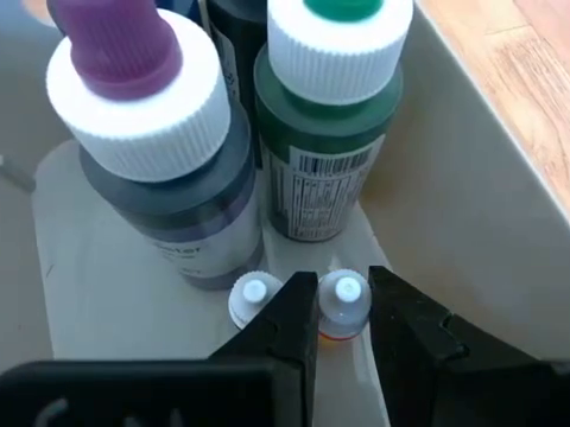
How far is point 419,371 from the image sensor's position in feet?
0.21

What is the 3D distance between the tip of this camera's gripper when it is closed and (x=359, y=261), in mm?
40

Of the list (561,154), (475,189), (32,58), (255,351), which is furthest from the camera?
(561,154)

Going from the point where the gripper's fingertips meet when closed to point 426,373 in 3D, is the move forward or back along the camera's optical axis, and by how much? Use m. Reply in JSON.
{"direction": "back", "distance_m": 0.046}

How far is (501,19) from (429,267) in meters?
0.17

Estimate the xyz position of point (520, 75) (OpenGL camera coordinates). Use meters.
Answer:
(0.124, 0.073, -0.196)

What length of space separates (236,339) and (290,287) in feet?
0.09

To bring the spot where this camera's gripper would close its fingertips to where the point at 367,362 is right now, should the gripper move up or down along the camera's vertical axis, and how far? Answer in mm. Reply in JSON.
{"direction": "down", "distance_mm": 35}

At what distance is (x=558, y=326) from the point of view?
0.270 ft

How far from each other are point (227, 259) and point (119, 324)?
0.06 meters

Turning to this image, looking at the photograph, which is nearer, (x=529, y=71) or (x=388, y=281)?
(x=388, y=281)

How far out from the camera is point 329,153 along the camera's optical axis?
0.279 feet

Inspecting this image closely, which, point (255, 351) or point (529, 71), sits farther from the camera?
point (529, 71)

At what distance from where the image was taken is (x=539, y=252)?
0.266ft

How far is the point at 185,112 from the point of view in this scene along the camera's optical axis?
0.201 feet

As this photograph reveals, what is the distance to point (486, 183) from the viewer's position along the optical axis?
8.9 cm

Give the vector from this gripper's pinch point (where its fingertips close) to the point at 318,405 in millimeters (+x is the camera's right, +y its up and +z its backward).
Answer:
(-5, -46, -22)

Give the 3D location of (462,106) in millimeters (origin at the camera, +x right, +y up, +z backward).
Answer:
(41, 25, -87)

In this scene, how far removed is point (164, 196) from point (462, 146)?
0.07 metres

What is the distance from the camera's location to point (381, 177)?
0.13 metres

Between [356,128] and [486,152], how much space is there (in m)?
0.03

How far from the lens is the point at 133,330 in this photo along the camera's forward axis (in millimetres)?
138

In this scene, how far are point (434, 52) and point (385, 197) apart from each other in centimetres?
5.7

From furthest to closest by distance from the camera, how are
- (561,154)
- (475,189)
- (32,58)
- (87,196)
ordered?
1. (561,154)
2. (87,196)
3. (32,58)
4. (475,189)

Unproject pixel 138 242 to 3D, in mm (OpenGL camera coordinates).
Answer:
(-56, -11, -150)

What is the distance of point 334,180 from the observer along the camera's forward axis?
3.85 inches

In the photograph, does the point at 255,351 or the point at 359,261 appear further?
the point at 359,261
